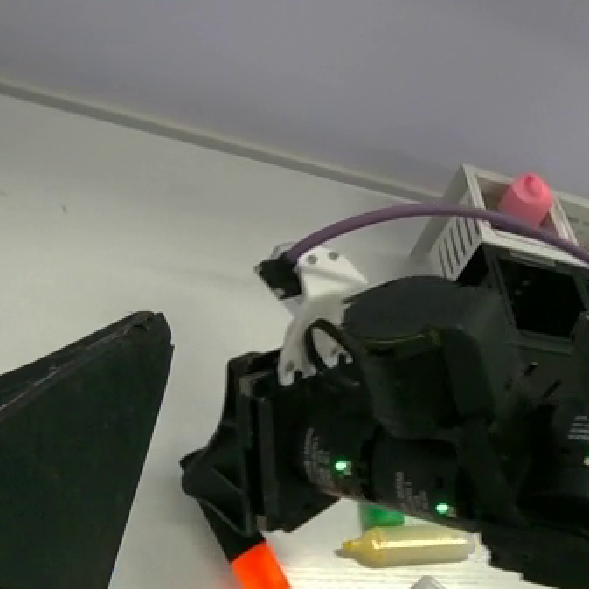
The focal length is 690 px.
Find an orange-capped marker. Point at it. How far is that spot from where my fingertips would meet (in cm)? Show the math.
Where the fingertips would meet: pixel (369, 323), depth ~ 14.9 cm
Orange-capped marker: pixel (257, 570), depth ~ 40.8 cm
Forward = object depth - fingertip depth = 40.8 - 14.9 = 25.9 cm
Right of the fingertips ~ -7.7 cm
Down from the fingertips ~ 17.7 cm
Straight-line distance = sqrt(forward**2 + right**2 + down**2) = sqrt(25.9**2 + (-7.7)**2 + 17.7**2) = 32.3 cm
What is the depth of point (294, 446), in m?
0.363
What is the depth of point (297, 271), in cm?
36.8
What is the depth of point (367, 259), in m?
0.685
